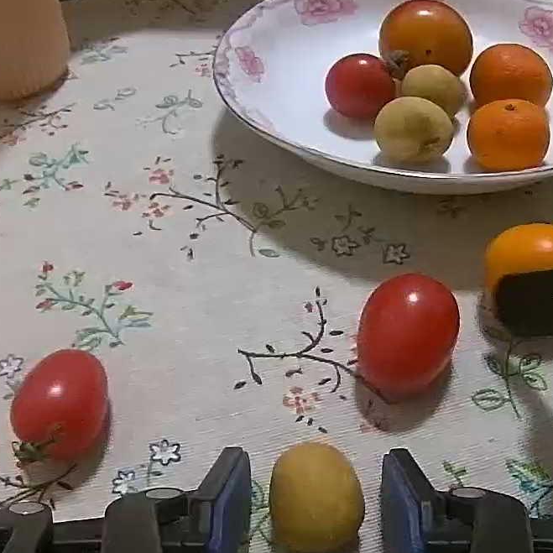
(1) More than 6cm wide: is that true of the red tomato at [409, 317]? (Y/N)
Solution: N
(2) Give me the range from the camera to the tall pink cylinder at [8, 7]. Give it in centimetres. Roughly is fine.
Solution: 26cm
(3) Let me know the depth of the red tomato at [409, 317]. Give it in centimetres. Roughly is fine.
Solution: 18cm
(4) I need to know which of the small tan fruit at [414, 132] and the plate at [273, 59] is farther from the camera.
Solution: the plate
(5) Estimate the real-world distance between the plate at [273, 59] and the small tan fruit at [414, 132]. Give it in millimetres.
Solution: 94mm
